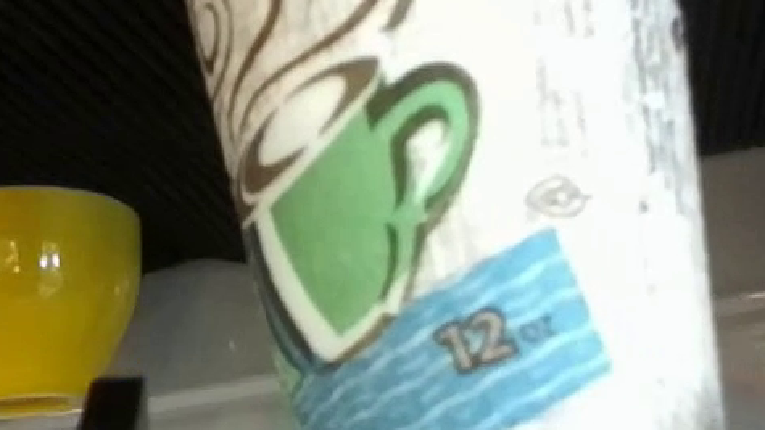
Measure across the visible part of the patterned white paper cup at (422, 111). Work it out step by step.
True size ≈ 6.9 cm
Edge pixels: (217, 127), (688, 92)
Size in the image = √((688 − 217)² + (127 − 92)²) = 472 px
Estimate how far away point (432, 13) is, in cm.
15.7
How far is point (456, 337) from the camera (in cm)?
15.6
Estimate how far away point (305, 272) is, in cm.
17.0
